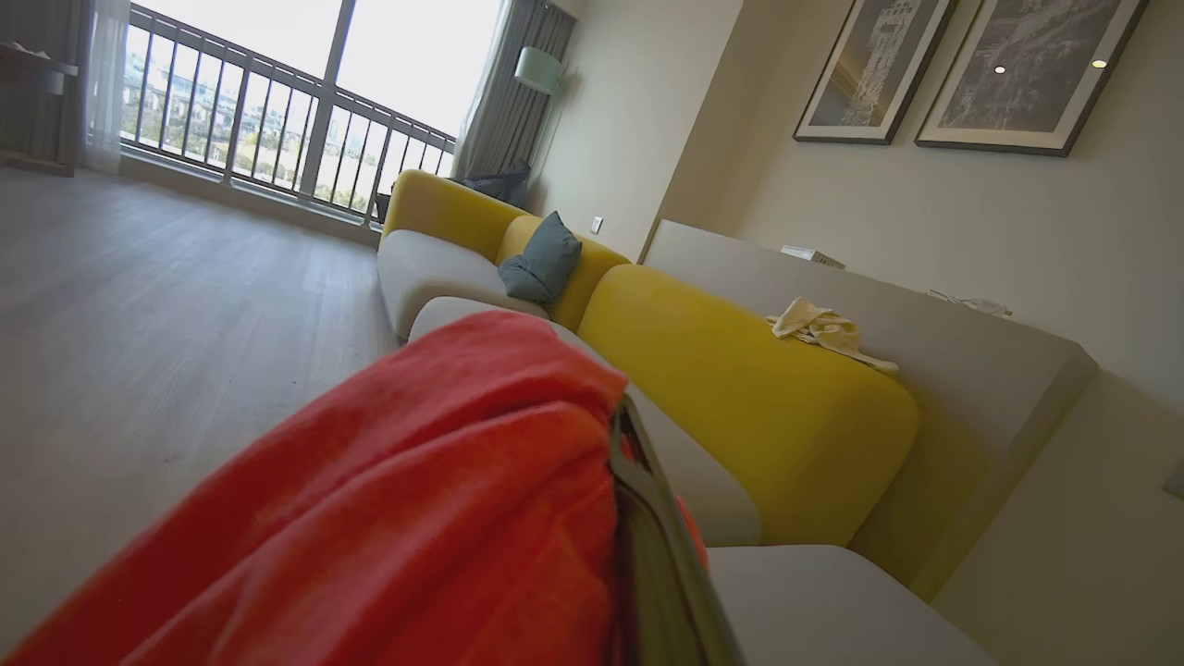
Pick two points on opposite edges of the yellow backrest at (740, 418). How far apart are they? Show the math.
True span: about 84.1 cm
Edge pixels: (597, 351), (885, 487)
Apparent span = sqrt((885 - 597)^2 + (487 - 351)^2) = 318 px
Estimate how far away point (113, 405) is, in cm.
94.5
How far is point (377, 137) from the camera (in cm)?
302.5
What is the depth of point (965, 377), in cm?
89.4
